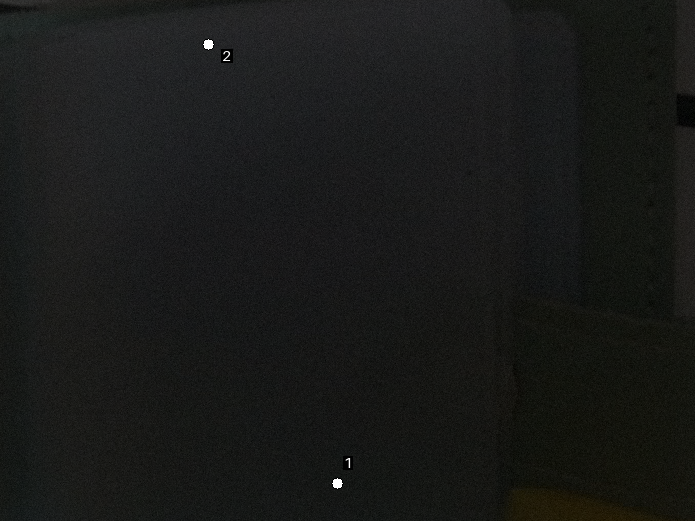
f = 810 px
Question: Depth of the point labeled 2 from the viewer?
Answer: I'd estimate 94 millimeters.

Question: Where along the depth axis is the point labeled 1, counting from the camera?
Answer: It's roughly 95 millimeters from the lens.

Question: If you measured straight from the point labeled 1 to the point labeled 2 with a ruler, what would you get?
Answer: Straight line: 53 millimeters.

